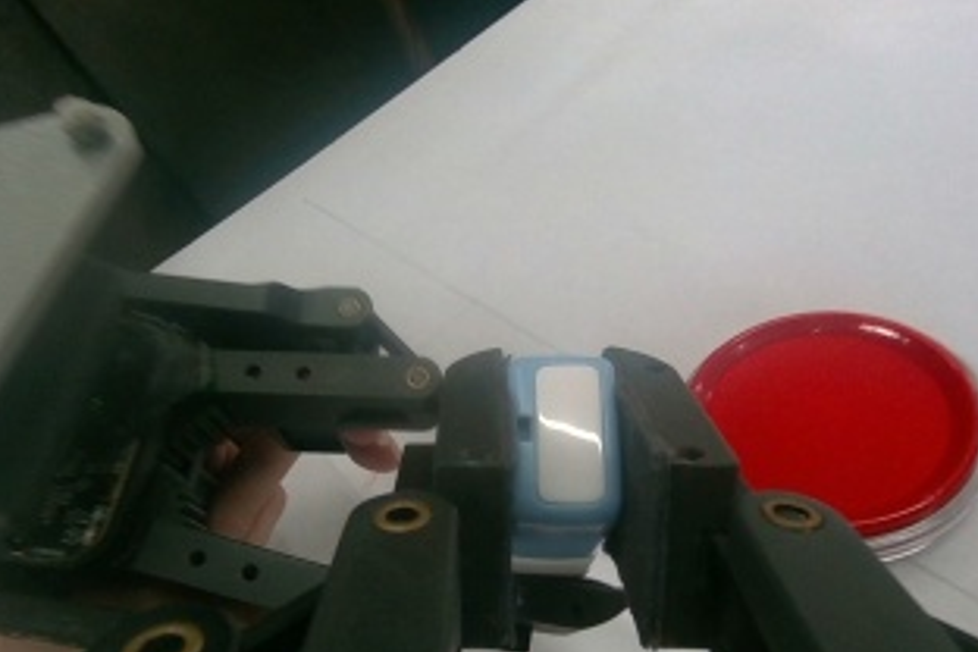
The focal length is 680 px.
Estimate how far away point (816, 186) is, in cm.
26.9
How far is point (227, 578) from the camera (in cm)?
12.1
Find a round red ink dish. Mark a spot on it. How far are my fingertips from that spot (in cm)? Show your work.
Where the fingertips would meet: at (547, 409), depth ≈ 11.2 cm
Round red ink dish: at (838, 396), depth ≈ 19.0 cm
Ahead = object depth − fingertip depth = 19.0 − 11.2 = 7.8 cm
Right of the fingertips ≈ 8.8 cm
Down from the fingertips ≈ 0.1 cm
Straight-line distance = √(ahead² + right² + down²) = √(7.8² + 8.8² + 0.1²) = 11.8 cm
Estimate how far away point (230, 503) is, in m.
0.169
